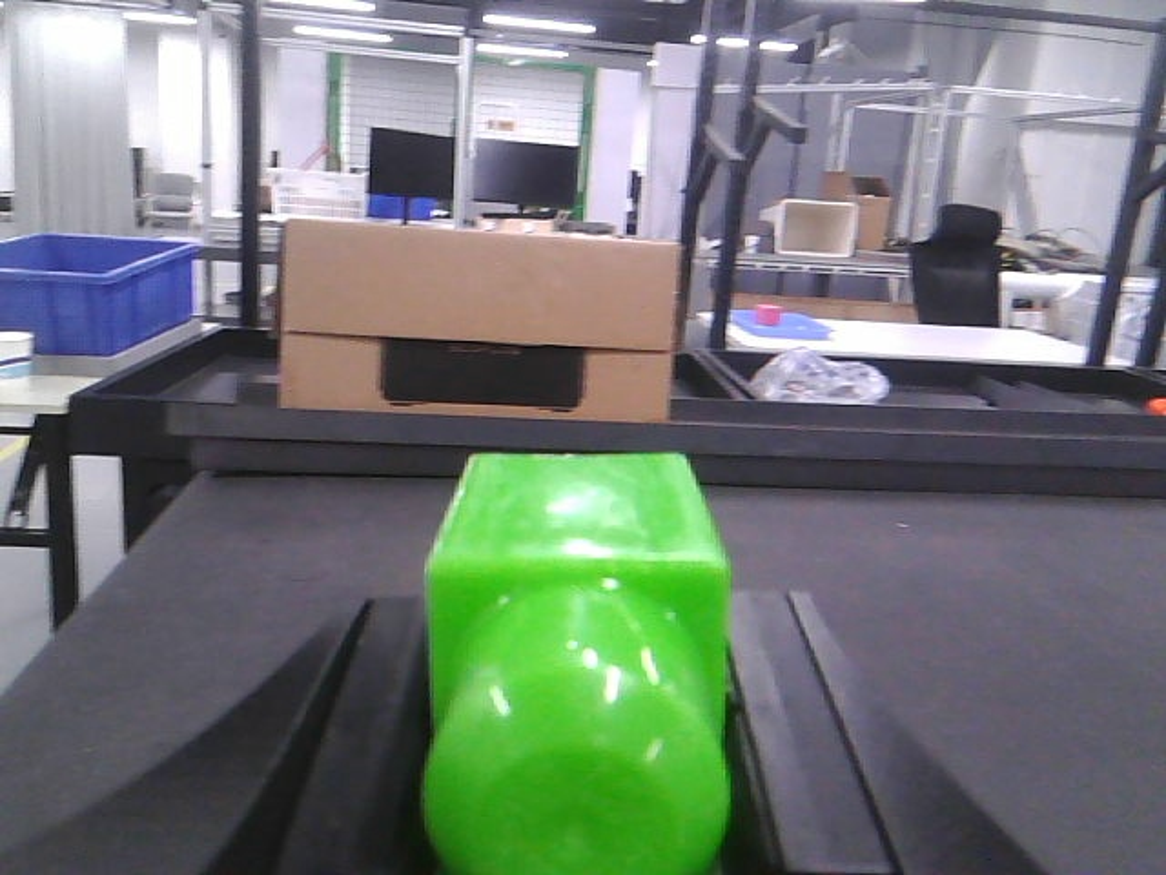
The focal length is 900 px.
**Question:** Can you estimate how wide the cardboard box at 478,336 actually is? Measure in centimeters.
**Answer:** approx. 20.4 cm

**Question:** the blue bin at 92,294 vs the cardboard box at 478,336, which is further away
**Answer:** the blue bin

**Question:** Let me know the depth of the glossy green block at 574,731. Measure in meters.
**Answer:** approx. 0.080 m

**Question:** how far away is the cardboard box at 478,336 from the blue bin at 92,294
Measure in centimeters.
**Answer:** approx. 78.6 cm

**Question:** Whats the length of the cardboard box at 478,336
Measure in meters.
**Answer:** approx. 0.434 m

